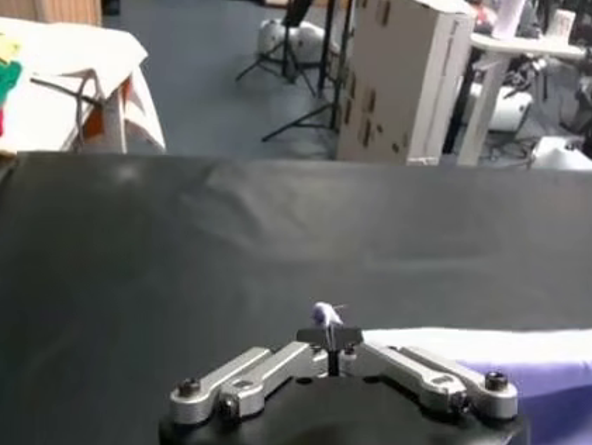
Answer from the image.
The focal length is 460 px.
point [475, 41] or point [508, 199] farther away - point [475, 41]
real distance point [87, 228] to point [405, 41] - 122.7 cm
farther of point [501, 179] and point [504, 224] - point [501, 179]
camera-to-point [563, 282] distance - 43.6 cm
